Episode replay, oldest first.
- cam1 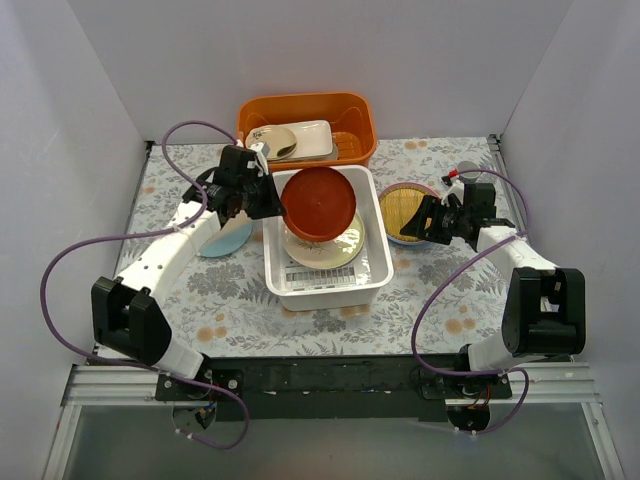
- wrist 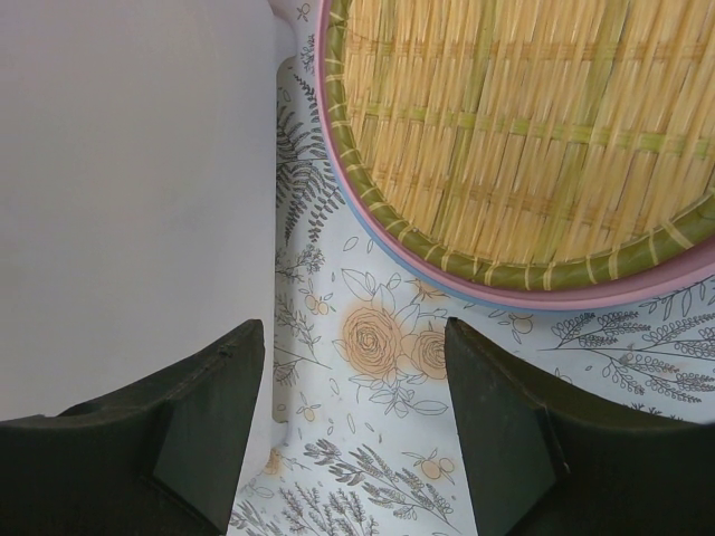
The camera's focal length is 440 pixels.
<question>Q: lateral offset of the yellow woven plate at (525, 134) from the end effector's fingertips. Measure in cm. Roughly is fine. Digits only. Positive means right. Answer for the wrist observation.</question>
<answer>7</answer>
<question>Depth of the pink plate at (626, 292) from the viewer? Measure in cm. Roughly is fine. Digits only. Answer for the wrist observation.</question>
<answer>15</answer>
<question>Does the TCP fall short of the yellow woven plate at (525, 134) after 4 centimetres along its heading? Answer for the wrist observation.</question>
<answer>yep</answer>
